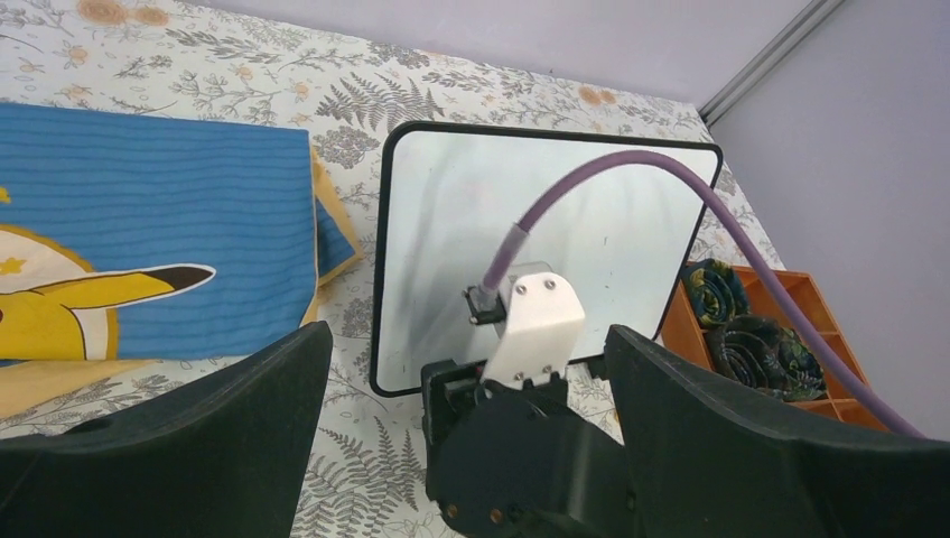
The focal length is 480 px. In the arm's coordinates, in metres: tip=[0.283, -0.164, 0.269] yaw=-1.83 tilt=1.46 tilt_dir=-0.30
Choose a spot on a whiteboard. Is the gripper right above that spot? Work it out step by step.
Whiteboard: pixel (466, 173)
Where the gripper would land: (339, 477)
Error right in the image ≈ 0.030 m
Error up in the image ≈ 0.160 m
Image right, in the arm's axes = (cos(yaw), sin(yaw)) = (cos(-1.83), sin(-1.83)) = (-0.256, -0.967)
Image up, in the arm's axes = (-sin(yaw), cos(yaw)) = (0.967, -0.256)
Move = error right × image right + error up × image up = 0.030 × (-0.256, -0.967) + 0.160 × (0.967, -0.256) = (0.147, -0.070) m
Goal = tip + move = (0.283, -0.164) + (0.147, -0.070) = (0.430, -0.234) m
Distance to move = √(0.147² + (-0.070)²) = 0.163 m
Lined up (within 0.02 m)? 0.163 ≥ 0.02, so no
